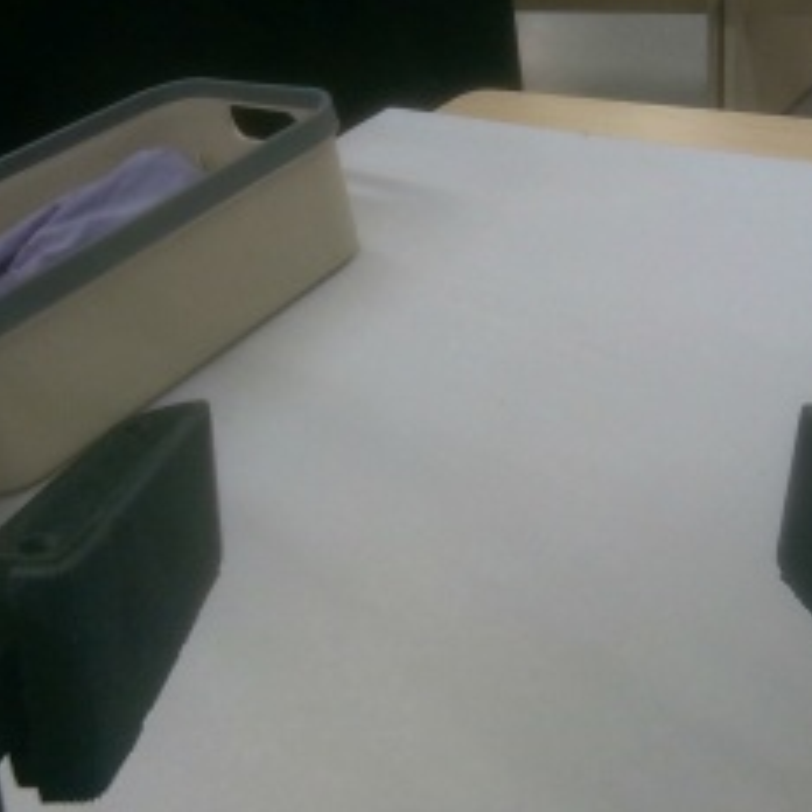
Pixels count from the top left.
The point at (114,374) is 1 in above the table.
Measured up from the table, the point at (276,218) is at 2 in.
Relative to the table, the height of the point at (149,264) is 3 in.
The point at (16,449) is 1 in above the table.
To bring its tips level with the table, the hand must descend 5 in.
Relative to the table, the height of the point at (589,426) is 0 in.
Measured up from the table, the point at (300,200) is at 2 in.
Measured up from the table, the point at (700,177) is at 0 in.
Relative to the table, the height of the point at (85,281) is 3 in.
